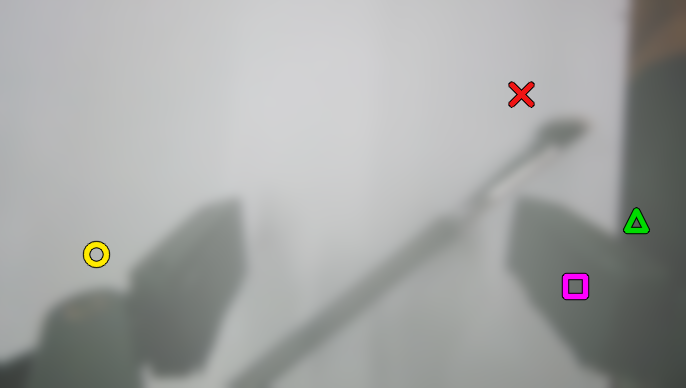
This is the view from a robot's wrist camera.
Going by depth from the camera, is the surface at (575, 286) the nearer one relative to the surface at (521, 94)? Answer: Yes
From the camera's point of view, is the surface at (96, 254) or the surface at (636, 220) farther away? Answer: The surface at (636, 220) is the farther one.
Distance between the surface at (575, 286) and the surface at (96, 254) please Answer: Around 13.4 centimetres, point to point.
